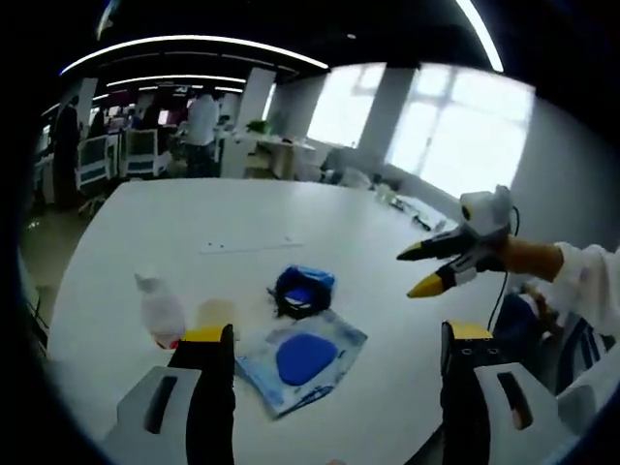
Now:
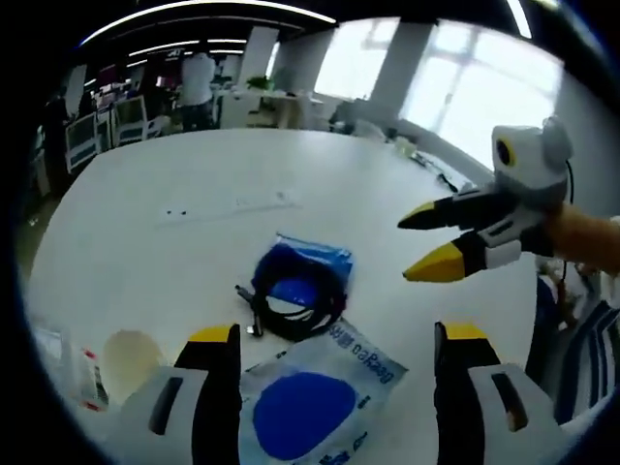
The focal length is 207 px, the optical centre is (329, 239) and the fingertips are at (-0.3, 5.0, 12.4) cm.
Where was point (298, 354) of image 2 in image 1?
[302, 324]
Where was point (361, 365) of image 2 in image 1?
[339, 333]
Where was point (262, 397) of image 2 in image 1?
[280, 348]
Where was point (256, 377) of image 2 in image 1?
[277, 336]
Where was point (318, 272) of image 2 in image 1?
[313, 284]
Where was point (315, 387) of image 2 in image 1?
[312, 342]
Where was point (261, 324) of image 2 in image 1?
[280, 310]
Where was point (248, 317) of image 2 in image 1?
[272, 306]
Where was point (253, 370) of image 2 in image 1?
[276, 332]
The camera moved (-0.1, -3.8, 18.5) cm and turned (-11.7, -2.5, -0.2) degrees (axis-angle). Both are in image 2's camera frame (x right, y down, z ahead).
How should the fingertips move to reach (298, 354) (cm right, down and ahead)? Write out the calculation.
Match in image 1: (302, 324)
Lens distortion: noticeable, but triangulation still works here
Corrected for the turn = (302, 324) rotated by (11.7, 2.5, 0.2) degrees = (312, 277)
Parallax in y = 277 - 354 = -77 px
Pixels from centre = 277 - 239 = 38 px
Depth = (focal length * move down - pixels from centre * move ahead) / parallax = (207 * (-3.8) - 38 * 18.5) / (-77) = (-786.6 - 703) / (-77) = -1489.6 / (-77) = 19.3 cm
Right of the camera ~ -3.3 cm
Down from the camera ~ 12.2 cm
Offset = (right, down, depth) - fingertips = (-3.3, 12.2, 19.3) - (-0.3, 5.0, 12.4) = (-3.0, 7.2, 6.9) cm
If I closed now, would that point be between the fingertips? no
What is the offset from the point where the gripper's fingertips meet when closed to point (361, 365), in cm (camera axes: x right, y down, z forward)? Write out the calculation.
Match in image 1: (339, 333)
Lens distortion: too large to triangulate
Depth by eye ~ 18.8 cm
Right of the camera ~ 3.4 cm
Down from the camera ~ 13.5 cm
Offset = (right, down, depth) - fingertips = (3.4, 13.5, 18.8) - (-0.3, 5.0, 12.4) = (3.7, 8.5, 6.4) cm
If I closed now, would that point be between the fingertips? no
